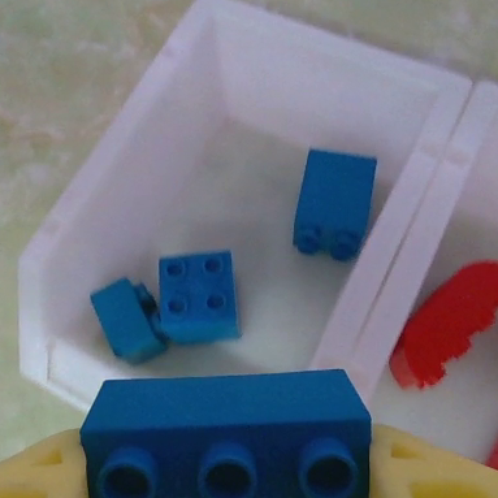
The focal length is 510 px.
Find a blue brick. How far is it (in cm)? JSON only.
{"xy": [198, 298], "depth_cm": 21.2}
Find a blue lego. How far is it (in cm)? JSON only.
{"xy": [219, 472], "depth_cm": 8.0}
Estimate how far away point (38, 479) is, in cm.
7.3
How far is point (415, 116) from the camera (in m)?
0.21
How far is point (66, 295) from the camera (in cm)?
21.1
